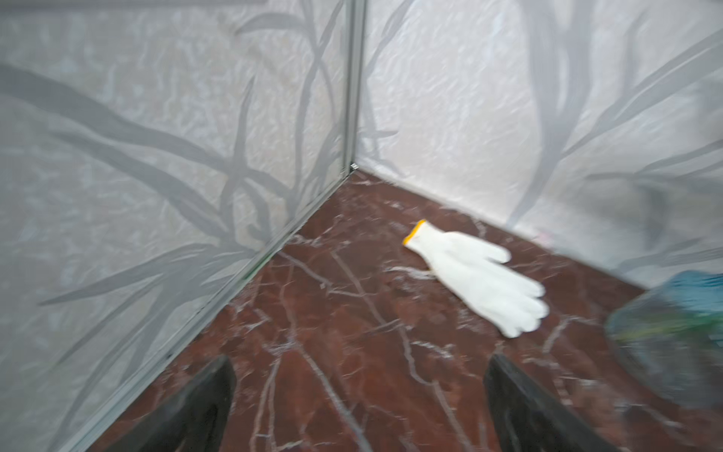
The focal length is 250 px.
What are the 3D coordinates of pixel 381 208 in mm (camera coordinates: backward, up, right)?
(-524, 31, 44)

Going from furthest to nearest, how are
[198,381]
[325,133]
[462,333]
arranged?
[325,133], [462,333], [198,381]

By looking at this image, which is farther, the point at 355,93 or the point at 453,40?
the point at 355,93

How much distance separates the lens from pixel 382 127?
55.2 cm

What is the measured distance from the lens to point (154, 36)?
227 millimetres

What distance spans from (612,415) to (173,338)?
589mm

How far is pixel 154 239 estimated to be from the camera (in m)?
0.294

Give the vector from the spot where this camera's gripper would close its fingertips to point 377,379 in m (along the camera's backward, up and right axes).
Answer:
(-0.218, -0.129, 0.022)

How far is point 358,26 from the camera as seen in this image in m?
0.457

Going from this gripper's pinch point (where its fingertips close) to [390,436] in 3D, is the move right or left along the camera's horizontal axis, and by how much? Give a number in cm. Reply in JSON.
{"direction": "right", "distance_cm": 3.3}

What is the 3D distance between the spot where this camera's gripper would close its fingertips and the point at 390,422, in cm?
25.1

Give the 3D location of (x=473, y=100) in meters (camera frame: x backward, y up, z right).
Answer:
(-0.446, 0.206, 0.199)

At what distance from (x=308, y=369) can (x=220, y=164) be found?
0.890 ft

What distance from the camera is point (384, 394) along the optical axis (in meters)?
0.305

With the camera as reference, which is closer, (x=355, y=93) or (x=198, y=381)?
(x=198, y=381)

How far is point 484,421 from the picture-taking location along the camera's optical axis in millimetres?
296

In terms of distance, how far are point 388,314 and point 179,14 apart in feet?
1.301

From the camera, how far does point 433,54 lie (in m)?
0.436

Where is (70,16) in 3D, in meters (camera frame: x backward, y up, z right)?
(-0.182, 0.141, -0.209)

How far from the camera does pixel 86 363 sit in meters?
0.277

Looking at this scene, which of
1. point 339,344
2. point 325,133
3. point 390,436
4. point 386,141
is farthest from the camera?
point 386,141

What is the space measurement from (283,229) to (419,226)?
10.64 inches

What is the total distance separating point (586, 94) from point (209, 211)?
1.847 ft

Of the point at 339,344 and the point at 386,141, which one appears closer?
the point at 339,344

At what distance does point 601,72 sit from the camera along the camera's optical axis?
0.351m

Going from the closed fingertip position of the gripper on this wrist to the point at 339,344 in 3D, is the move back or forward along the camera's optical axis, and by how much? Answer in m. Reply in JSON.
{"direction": "forward", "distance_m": 0.241}
